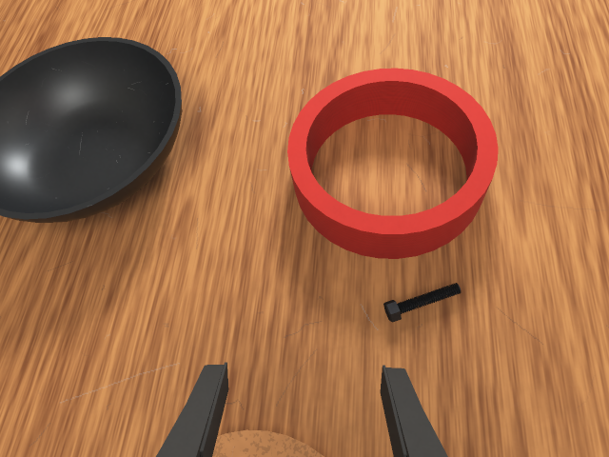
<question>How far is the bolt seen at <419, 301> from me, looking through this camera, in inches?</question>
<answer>about 7.6 in</answer>
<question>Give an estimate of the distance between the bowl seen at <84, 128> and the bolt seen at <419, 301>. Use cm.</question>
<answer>about 20.5 cm</answer>
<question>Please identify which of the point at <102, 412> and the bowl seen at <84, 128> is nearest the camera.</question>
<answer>the point at <102, 412></answer>
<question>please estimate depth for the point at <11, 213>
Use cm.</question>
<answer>about 20.3 cm</answer>
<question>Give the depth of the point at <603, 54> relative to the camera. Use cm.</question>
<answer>about 25.2 cm</answer>
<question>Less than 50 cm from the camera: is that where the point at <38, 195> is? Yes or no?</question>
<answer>yes</answer>
